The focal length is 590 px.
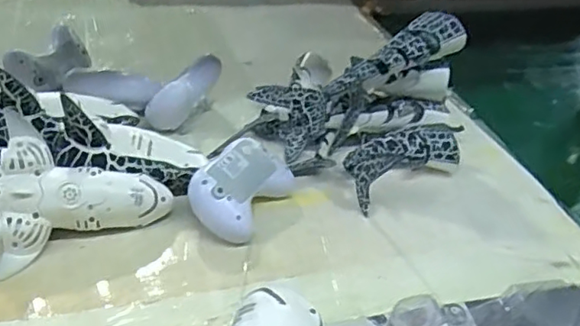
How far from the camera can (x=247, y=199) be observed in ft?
1.731

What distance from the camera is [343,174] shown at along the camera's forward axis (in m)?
0.621

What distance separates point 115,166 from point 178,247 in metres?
0.098

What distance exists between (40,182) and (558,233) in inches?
18.22

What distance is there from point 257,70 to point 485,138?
12.66 inches

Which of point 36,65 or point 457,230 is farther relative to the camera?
point 36,65

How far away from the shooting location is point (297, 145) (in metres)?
0.653

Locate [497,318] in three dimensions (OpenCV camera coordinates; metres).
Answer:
(0.159, 0.120, 0.467)

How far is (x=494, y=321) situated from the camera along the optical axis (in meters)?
0.465

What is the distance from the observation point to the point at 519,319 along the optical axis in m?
0.470

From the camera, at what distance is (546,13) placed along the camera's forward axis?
3.773 feet

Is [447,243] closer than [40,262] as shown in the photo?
No

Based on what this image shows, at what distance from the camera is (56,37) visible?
729 mm

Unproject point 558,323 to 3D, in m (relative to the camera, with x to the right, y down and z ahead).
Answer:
(0.208, 0.125, 0.475)

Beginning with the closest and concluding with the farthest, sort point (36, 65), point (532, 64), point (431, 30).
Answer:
1. point (431, 30)
2. point (36, 65)
3. point (532, 64)

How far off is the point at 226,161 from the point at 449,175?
242 millimetres

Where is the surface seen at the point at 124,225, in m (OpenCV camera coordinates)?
(-0.149, 0.056, 0.522)

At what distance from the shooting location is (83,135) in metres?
0.528

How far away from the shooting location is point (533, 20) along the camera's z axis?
3.633 ft

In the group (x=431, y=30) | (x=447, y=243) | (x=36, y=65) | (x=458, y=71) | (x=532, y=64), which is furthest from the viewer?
(x=532, y=64)

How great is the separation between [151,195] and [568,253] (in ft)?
1.217

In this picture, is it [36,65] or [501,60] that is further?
[501,60]

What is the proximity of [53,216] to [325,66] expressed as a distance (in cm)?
41.3
